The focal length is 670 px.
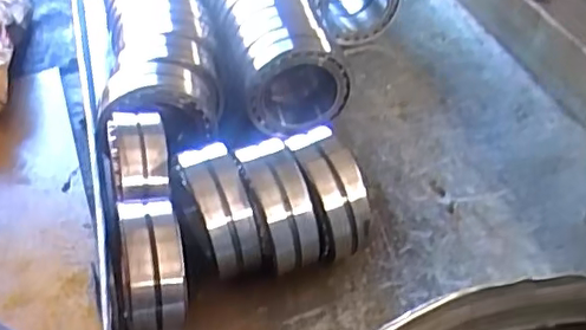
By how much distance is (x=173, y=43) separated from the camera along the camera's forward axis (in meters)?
0.965

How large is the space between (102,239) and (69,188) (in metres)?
0.341

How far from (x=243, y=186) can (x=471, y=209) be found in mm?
321

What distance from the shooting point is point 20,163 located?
46.64 inches

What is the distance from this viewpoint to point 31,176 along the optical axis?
1.165 m

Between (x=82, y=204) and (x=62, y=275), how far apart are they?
0.140 metres

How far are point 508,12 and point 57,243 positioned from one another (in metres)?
0.813

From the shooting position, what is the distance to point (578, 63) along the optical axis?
0.974 metres

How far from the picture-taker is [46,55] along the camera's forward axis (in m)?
1.493

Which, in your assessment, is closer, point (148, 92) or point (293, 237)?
point (293, 237)

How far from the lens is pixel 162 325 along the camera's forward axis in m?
0.694

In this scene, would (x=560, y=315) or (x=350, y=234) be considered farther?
(x=350, y=234)

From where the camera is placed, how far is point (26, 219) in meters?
1.110

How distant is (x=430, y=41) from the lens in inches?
46.31

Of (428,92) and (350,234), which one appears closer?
(350,234)

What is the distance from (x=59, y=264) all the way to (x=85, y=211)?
0.101m

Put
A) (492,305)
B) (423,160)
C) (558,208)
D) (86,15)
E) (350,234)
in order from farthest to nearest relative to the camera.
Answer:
(86,15) > (423,160) > (558,208) > (350,234) > (492,305)

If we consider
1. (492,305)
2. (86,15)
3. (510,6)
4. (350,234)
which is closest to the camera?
(492,305)

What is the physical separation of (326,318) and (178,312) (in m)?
0.187

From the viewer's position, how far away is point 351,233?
0.778 m

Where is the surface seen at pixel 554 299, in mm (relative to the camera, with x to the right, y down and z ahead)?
(211, 109, 537)

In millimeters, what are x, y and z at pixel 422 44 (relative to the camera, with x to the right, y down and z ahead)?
(226, -209, 1177)

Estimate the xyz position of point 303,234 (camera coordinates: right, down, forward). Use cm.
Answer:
(1.2, 8.2, 78.5)
